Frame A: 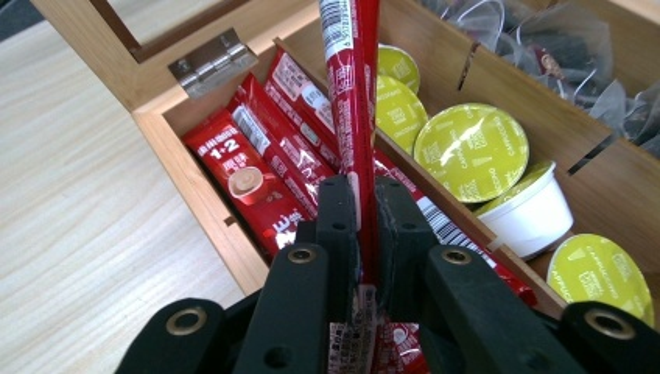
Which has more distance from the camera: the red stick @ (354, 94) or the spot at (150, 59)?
Of the spot at (150, 59) and the red stick @ (354, 94), the one with the larger depth is the spot at (150, 59).
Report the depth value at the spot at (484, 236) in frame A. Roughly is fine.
Along the camera's viewing axis, the spot at (484, 236) in frame A is 5 inches out.
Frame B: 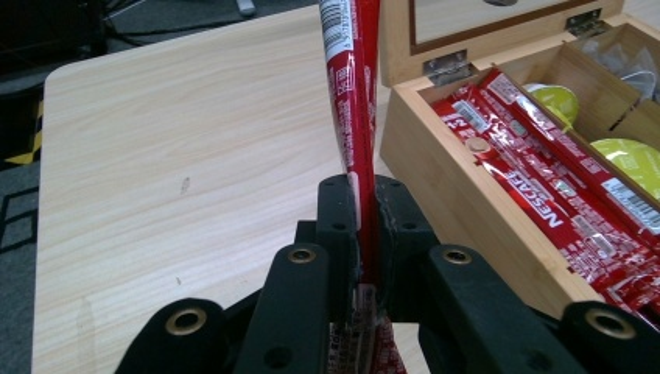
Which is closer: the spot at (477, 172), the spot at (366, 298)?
Looking at the spot at (477, 172) and the spot at (366, 298), the camera sits closer to the spot at (366, 298).
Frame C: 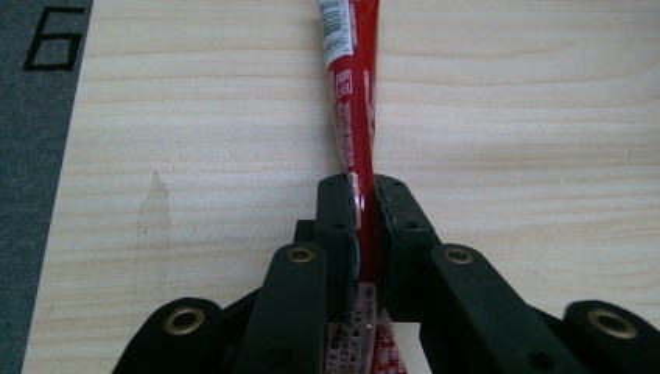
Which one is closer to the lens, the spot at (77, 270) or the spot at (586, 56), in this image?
When the spot at (77, 270) and the spot at (586, 56) are compared by distance to the camera, the closer is the spot at (77, 270).
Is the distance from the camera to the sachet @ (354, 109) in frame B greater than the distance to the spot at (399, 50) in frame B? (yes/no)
no
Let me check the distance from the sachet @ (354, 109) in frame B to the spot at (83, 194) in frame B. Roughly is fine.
Between the sachet @ (354, 109) in frame B and the spot at (83, 194) in frame B, the distance is 11 inches.
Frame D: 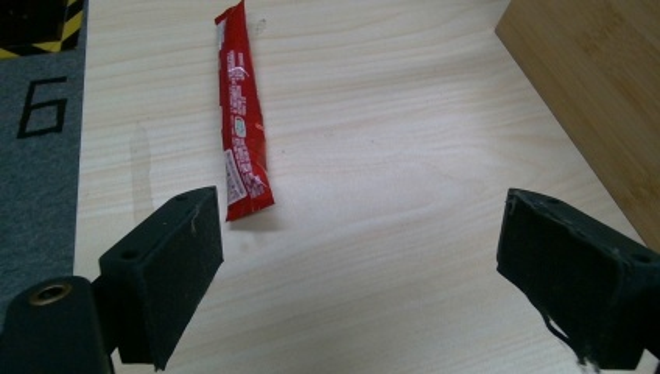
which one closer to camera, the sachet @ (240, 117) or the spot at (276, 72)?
Of the sachet @ (240, 117) and the spot at (276, 72), nearest the camera position is the sachet @ (240, 117).
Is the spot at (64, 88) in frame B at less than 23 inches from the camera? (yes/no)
yes
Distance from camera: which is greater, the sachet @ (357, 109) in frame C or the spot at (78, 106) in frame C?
Measured from the camera, the farther of the sachet @ (357, 109) in frame C and the spot at (78, 106) in frame C is the spot at (78, 106) in frame C.
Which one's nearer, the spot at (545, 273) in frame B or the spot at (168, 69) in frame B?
Of the spot at (168, 69) in frame B and the spot at (545, 273) in frame B, the one nearer the lens is the spot at (545, 273) in frame B.
